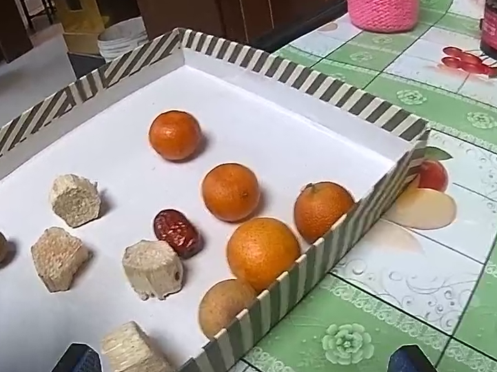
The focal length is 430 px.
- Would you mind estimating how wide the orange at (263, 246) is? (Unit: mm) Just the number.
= 31
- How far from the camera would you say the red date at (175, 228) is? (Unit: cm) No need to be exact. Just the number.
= 21
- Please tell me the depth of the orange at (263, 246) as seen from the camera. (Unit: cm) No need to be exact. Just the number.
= 18
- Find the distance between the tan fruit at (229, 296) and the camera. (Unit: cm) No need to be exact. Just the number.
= 17
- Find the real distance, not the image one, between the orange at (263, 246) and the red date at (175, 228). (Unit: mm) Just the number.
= 53
